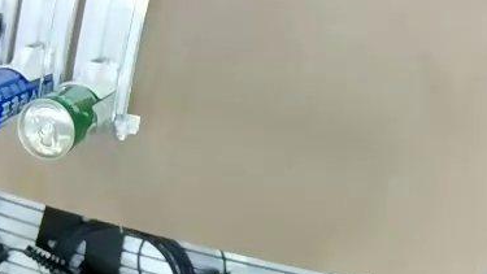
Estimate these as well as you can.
Ignore everything else; how wide is the green can at (56, 121)? Answer in cm. Tell me briefly.
Looks like 4.7 centimeters.
